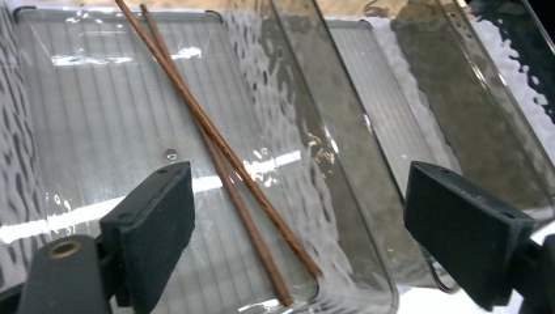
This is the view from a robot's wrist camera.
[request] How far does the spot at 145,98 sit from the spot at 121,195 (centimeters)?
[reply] 7.3 centimeters.
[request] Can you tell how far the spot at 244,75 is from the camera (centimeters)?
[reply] 23.9 centimeters.
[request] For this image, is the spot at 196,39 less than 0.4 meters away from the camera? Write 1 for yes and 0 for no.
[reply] 1
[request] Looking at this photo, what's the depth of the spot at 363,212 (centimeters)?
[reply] 15.1 centimeters.
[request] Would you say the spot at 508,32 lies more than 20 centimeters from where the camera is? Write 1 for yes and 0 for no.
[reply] 1
